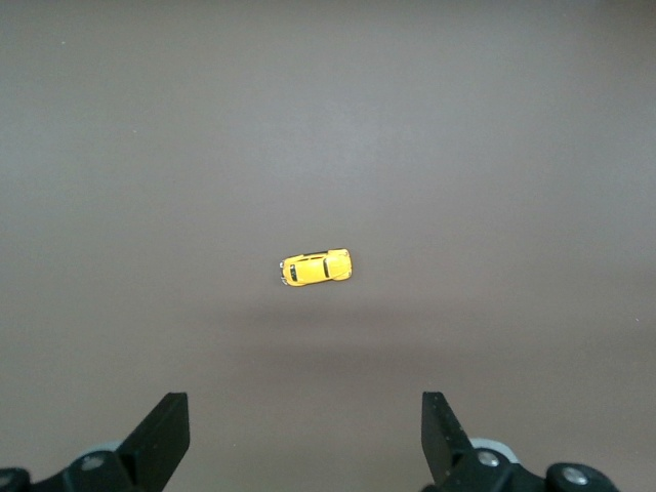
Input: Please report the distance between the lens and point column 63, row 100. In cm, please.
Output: 61.1 centimeters or so.
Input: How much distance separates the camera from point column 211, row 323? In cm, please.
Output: Around 64.3 centimeters.
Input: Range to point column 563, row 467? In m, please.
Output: The depth is 0.097 meters.
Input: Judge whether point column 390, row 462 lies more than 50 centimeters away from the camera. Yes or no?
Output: Yes
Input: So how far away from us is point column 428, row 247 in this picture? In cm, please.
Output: 61.9 centimeters.
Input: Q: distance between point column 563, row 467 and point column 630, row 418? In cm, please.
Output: I get 72.5 centimeters.
